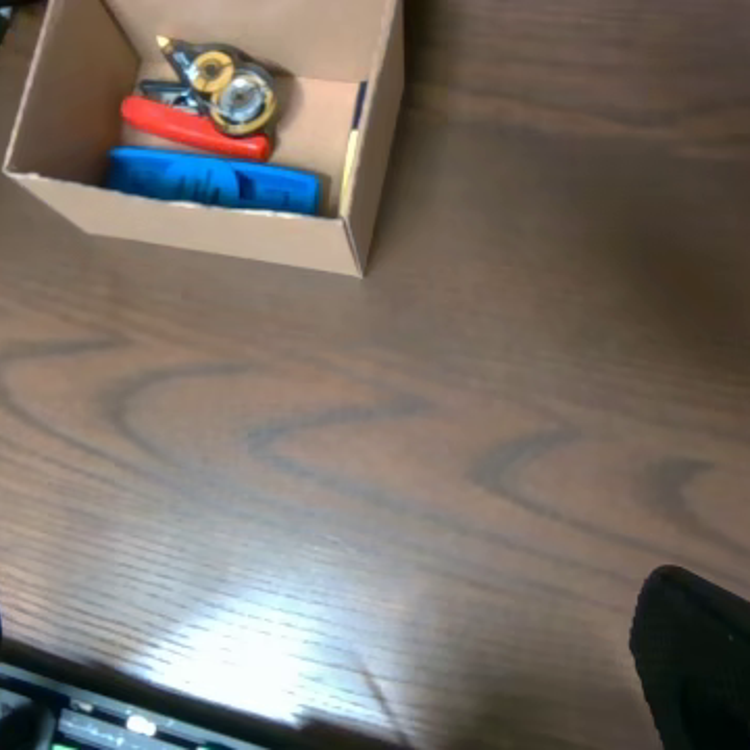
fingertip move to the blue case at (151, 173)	left: 10.4 cm, up: 0.7 cm, forward: 37.4 cm
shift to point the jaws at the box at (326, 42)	right: 0.8 cm, up: 8.3 cm
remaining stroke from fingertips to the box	38.5 cm
